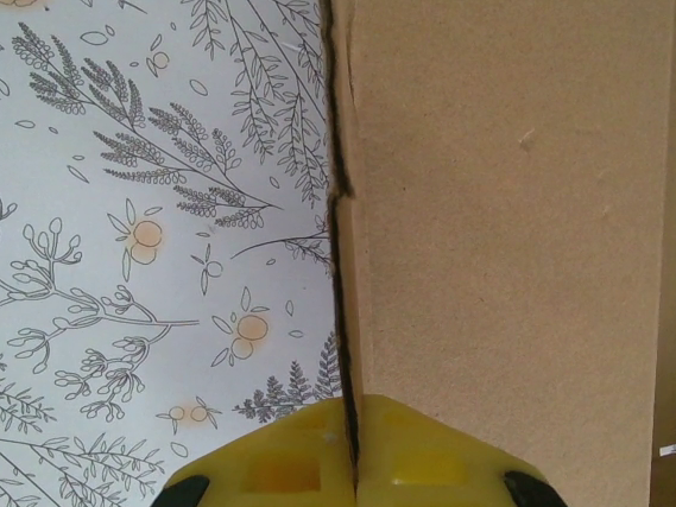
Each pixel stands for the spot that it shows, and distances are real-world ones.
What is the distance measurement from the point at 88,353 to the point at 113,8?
0.13 meters

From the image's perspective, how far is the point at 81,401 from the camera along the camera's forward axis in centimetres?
18.7

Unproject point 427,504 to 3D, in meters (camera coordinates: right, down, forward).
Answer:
(0.011, 0.032, 0.059)

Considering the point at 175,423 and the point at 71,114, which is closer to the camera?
the point at 71,114

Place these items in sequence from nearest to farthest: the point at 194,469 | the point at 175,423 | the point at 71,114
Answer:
1. the point at 194,469
2. the point at 71,114
3. the point at 175,423

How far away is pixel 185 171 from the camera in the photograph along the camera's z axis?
18.7cm

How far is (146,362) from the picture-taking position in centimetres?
19.2

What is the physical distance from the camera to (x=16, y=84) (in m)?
0.17

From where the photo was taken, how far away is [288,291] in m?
0.20

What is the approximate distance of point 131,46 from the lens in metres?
0.18

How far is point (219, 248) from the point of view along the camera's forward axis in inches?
7.62

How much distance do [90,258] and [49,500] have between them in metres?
0.10

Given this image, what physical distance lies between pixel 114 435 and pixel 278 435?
0.491ft

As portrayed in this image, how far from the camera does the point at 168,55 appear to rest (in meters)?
0.18

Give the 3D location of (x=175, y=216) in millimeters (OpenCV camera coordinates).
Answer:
(-65, -15, 188)

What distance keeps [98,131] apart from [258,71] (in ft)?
0.22

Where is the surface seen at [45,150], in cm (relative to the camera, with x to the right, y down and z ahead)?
(-10.9, -3.8, 17.3)

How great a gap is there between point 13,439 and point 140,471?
0.05 meters

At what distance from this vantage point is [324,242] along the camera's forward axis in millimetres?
205

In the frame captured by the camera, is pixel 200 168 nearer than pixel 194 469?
No

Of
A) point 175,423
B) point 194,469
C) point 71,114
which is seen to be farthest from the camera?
point 175,423

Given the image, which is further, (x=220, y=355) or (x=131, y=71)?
(x=220, y=355)

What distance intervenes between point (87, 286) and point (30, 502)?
0.09 meters
